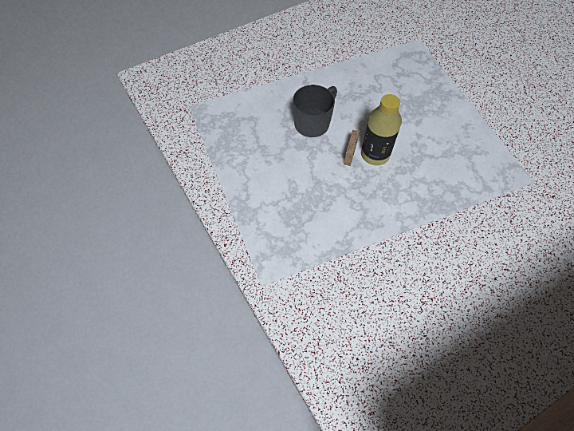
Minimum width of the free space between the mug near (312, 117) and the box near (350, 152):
4.6 cm
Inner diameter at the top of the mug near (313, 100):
7.0 cm
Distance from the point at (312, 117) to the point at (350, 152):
8.8 cm
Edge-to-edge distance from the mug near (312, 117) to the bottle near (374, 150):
6.9 cm
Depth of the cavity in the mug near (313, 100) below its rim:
5.4 cm
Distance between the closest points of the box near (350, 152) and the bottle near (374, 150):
1.0 cm
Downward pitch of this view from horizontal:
60°
